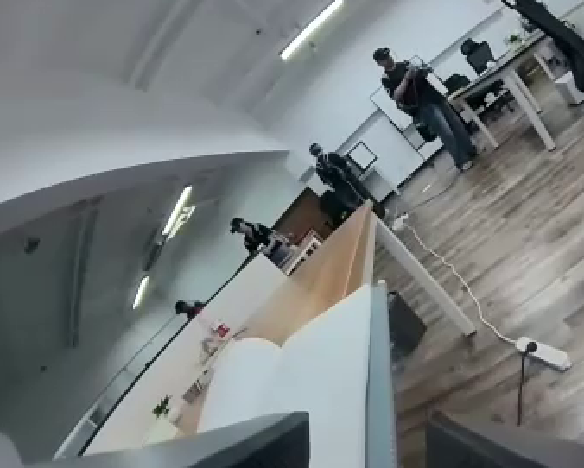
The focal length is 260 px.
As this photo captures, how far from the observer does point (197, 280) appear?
5994mm

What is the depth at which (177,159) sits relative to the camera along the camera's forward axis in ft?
8.115

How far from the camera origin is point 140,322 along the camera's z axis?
16.930 ft

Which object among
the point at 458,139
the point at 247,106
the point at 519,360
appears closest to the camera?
the point at 519,360

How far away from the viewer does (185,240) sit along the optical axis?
5.916 metres

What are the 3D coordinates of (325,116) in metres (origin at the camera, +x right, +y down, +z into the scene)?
(0.538, -2.156, 4.744)

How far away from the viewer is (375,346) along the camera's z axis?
165 millimetres

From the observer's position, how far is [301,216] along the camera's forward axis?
5.345m

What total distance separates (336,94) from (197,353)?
15.563 ft

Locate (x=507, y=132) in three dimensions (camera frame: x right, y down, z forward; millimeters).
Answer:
(2458, -1375, 2461)

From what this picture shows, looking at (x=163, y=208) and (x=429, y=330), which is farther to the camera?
(x=163, y=208)

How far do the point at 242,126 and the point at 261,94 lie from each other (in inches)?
45.36

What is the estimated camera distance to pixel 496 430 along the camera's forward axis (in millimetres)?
45

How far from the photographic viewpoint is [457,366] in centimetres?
83.8

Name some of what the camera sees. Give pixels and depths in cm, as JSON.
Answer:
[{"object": "power strip", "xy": [543, 353], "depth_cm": 52.5}]

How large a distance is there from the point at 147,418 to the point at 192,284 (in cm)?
547.3

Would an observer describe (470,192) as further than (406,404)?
Yes

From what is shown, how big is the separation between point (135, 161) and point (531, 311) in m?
2.678
